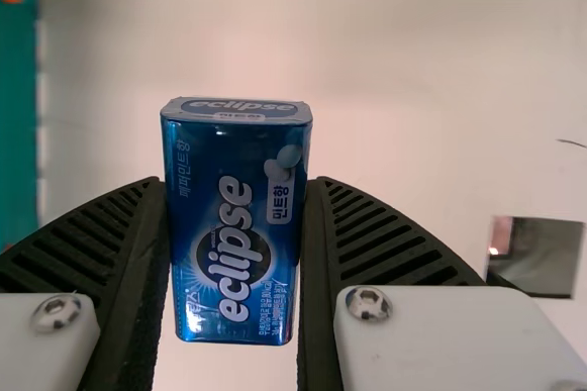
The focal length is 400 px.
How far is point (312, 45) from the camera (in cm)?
26.0
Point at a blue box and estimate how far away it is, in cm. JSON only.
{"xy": [235, 152], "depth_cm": 10.4}
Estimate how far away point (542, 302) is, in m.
0.292
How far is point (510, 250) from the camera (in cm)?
28.5
